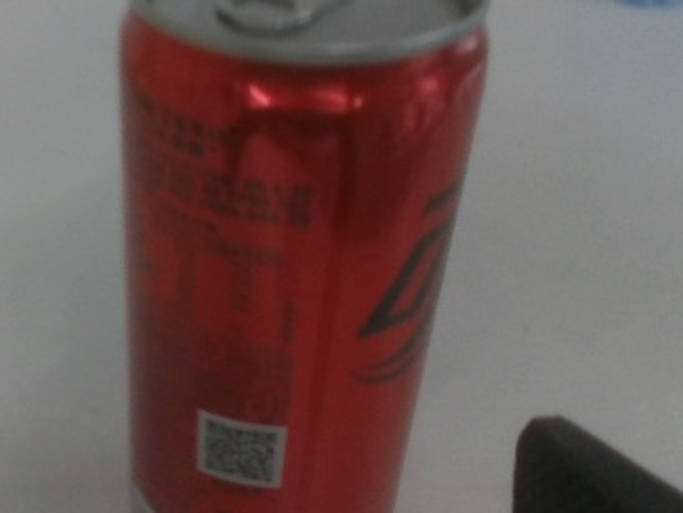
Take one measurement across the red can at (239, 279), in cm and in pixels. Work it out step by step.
Real size ≈ 5.2 cm
Edges: (129, 279), (440, 279)
Size in pixels = 440 − 129 = 311 px
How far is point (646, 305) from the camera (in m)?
0.304
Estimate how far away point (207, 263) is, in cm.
14.0
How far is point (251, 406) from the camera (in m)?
0.152
